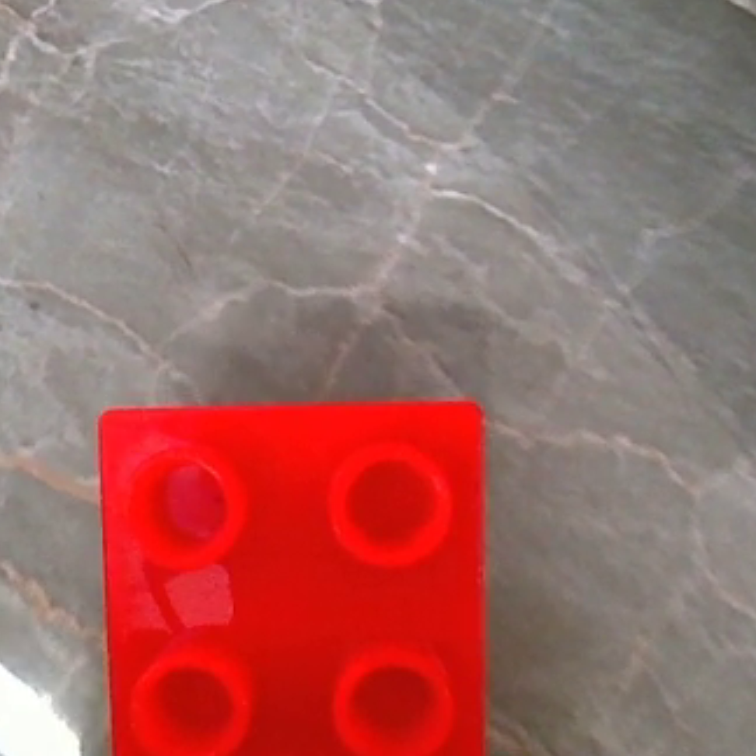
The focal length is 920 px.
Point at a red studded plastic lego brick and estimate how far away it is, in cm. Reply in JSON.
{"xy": [295, 549], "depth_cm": 7.4}
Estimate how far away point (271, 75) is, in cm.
9.5
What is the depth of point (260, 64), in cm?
9.5
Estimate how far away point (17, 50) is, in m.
0.096
